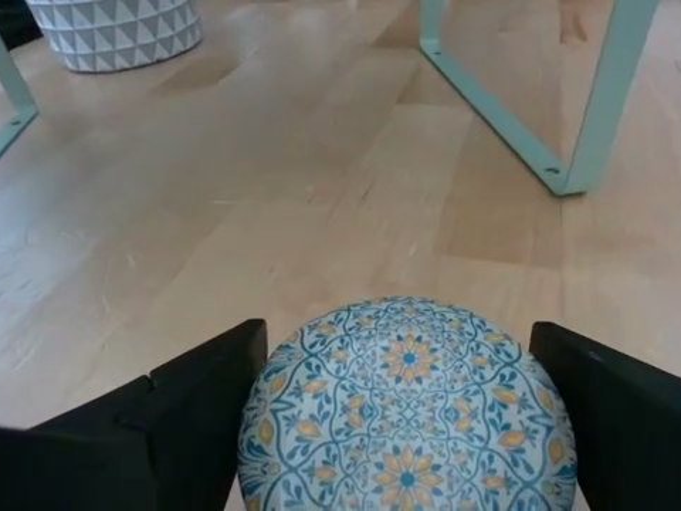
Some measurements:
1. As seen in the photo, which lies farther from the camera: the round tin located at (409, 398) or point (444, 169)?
point (444, 169)
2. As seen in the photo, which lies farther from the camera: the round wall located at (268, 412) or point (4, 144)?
point (4, 144)
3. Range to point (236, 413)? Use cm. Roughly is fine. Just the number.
9
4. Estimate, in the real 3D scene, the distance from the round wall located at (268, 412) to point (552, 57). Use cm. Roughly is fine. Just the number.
32
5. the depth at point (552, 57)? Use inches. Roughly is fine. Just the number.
12
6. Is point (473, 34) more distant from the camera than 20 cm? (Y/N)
Y
